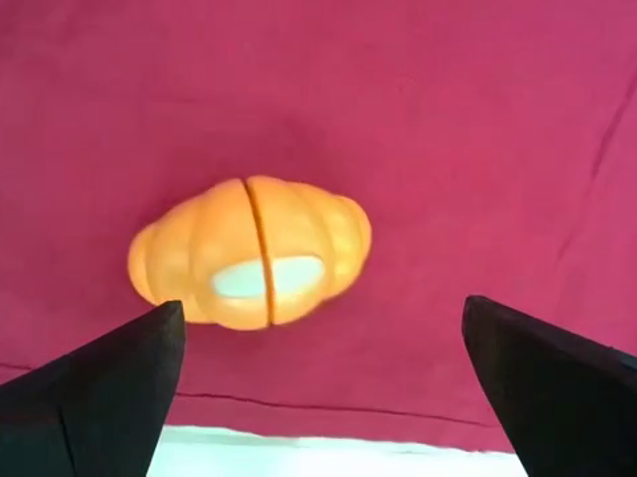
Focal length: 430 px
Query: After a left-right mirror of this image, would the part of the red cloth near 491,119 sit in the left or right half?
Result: Left
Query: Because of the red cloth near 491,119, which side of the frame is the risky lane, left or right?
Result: Right
